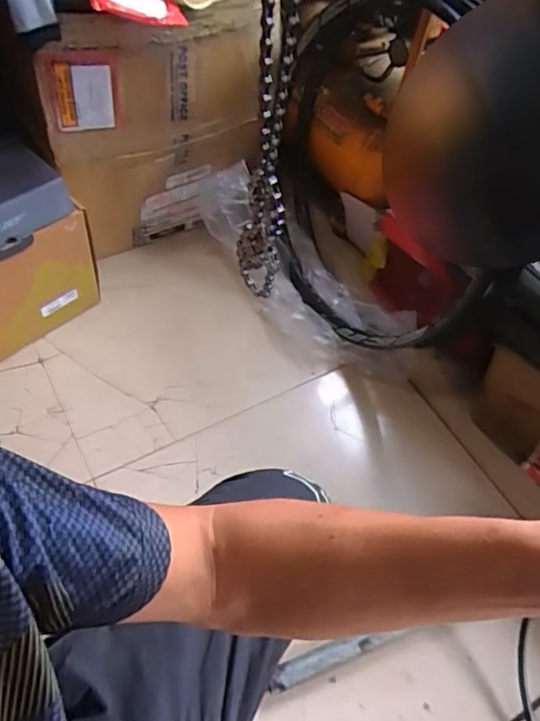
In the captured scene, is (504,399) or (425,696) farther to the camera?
(504,399)

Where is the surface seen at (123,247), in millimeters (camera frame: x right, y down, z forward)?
(-315, -243, 1248)

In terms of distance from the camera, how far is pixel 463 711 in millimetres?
825

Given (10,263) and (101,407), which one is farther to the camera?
(101,407)

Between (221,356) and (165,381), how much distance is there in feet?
0.384

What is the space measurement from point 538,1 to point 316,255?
1.936 ft

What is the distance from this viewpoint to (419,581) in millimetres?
315

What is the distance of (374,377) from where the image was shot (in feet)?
3.722

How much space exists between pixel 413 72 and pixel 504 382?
56.8 centimetres

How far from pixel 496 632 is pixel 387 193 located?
0.818 meters

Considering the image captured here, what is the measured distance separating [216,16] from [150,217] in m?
0.412

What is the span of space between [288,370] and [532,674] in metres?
0.605

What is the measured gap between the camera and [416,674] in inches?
32.97

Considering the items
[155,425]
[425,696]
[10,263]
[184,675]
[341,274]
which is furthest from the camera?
[341,274]

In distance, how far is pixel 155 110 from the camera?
0.968 meters

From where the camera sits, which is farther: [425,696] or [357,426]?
[357,426]

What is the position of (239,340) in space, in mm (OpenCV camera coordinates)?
(-60, -40, 1146)

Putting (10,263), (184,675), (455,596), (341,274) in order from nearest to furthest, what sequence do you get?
(455,596) → (184,675) → (10,263) → (341,274)

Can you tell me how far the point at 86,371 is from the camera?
1.073 meters

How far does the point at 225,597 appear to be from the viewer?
0.375 metres

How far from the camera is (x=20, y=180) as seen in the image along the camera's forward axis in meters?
0.889

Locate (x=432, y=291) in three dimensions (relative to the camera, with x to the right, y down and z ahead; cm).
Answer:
(33.0, -14.1, 119.3)

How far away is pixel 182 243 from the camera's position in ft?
4.238
